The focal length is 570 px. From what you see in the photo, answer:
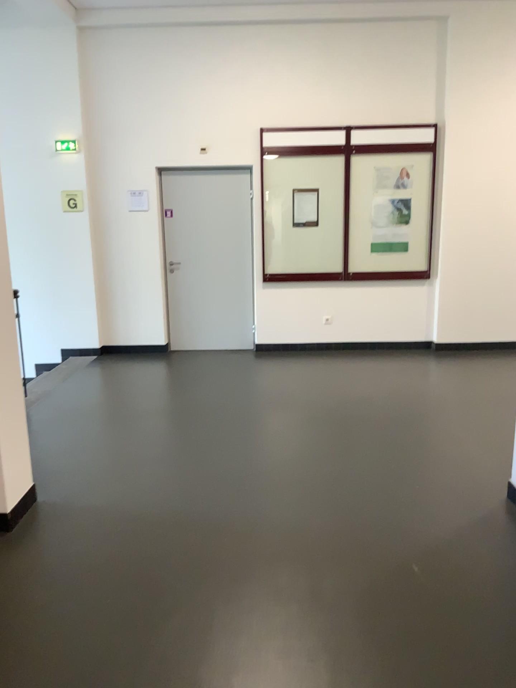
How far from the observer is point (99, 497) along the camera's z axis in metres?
3.06

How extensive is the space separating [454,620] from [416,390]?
9.59 feet

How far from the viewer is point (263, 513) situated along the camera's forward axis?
9.44 ft

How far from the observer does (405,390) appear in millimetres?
4891

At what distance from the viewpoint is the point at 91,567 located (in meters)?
2.45

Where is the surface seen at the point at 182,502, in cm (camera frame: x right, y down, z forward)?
(-40, 84, 300)

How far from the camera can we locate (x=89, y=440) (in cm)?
384

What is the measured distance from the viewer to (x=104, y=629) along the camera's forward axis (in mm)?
2078

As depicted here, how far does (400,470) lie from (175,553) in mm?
1466

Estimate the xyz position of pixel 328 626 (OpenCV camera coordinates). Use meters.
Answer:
(0.25, 1.03, 2.07)

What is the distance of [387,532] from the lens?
8.84ft

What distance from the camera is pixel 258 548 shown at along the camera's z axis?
2572 mm

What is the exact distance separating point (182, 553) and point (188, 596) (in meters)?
0.31

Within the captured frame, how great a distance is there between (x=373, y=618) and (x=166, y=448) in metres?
1.92

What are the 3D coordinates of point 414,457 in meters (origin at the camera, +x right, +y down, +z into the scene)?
(0.96, 0.71, 3.55)

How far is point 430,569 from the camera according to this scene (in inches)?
94.5
